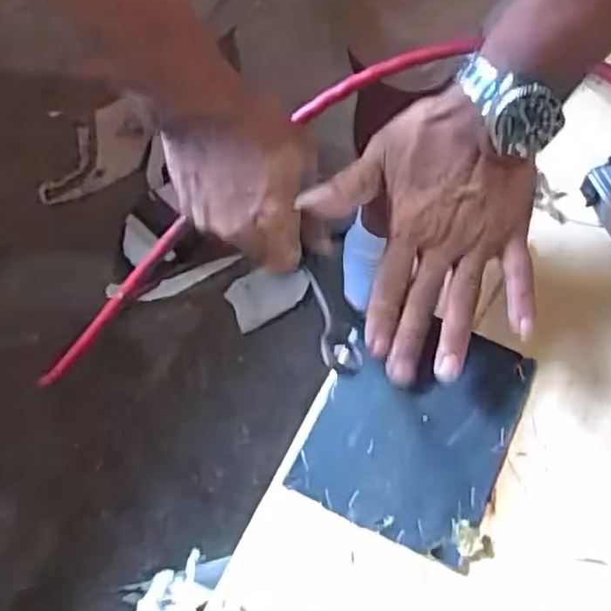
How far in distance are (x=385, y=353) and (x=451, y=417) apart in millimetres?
57

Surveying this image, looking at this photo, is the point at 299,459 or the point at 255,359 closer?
the point at 299,459

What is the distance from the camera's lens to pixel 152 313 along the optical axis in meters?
0.997

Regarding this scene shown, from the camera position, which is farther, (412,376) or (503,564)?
(412,376)

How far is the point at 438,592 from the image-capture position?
0.357 meters

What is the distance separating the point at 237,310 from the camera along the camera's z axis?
0.990m

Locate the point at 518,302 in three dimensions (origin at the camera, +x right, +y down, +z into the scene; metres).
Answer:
(0.127, -0.002, 0.371)

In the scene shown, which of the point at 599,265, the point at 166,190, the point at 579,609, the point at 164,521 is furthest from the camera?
the point at 166,190

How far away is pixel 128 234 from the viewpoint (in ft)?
3.305

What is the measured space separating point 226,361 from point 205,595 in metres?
0.601

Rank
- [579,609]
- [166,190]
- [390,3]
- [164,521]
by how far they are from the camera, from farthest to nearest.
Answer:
[166,190], [164,521], [390,3], [579,609]

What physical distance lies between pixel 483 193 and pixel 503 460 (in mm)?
161

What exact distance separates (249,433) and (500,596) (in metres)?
0.599

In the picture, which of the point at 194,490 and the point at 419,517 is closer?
the point at 419,517

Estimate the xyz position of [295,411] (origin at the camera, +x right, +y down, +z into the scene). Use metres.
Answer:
(-0.010, 0.148, 0.918)

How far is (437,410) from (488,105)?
0.607 ft

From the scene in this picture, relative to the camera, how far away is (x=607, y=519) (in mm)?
363

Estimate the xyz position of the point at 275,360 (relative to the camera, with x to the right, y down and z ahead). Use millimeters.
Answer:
(-40, 78, 952)

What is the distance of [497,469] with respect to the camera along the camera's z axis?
380 mm

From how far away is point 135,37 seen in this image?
1.201ft

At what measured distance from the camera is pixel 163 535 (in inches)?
34.84

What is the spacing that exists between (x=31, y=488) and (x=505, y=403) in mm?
755

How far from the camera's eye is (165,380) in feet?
3.159
